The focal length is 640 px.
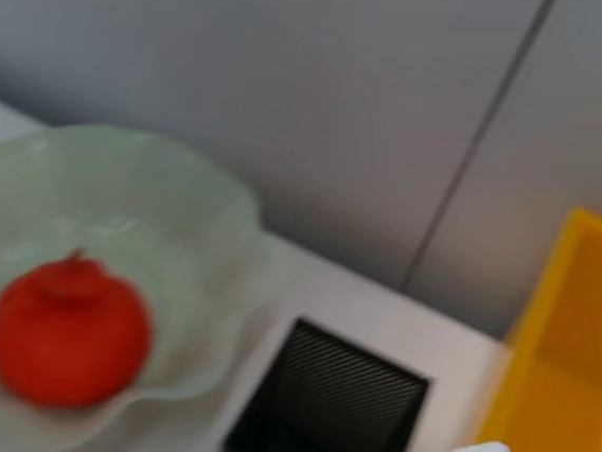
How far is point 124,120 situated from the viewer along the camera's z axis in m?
0.50

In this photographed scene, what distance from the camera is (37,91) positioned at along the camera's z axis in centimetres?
51.4

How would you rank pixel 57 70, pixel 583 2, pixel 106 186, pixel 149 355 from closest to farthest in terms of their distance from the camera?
pixel 583 2 < pixel 149 355 < pixel 106 186 < pixel 57 70

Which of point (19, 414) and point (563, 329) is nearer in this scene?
point (19, 414)

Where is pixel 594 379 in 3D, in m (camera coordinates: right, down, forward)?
(0.193, 0.101, 0.421)

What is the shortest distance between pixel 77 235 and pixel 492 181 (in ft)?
0.90

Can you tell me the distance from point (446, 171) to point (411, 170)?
23 mm

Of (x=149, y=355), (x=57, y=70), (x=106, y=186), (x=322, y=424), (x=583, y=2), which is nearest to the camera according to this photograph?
(x=583, y=2)

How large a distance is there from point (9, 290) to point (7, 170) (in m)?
0.10

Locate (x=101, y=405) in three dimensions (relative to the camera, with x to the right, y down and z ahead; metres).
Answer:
(-0.109, 0.098, 0.356)

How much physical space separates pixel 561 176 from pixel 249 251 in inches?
7.48

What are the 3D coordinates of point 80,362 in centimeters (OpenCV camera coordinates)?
(-11.4, 7.1, 33.7)

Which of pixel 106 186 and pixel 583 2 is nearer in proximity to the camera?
pixel 583 2

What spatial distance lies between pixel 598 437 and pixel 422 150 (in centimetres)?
21.3

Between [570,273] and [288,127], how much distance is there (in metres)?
0.20

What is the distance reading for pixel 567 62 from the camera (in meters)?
0.33

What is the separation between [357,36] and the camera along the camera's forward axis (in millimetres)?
366

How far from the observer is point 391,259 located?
0.48 m

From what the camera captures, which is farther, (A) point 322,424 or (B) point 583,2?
(A) point 322,424

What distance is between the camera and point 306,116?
0.42 m

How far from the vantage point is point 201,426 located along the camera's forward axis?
37.3 cm

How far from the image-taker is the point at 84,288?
0.34 metres

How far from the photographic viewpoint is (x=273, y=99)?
421 mm
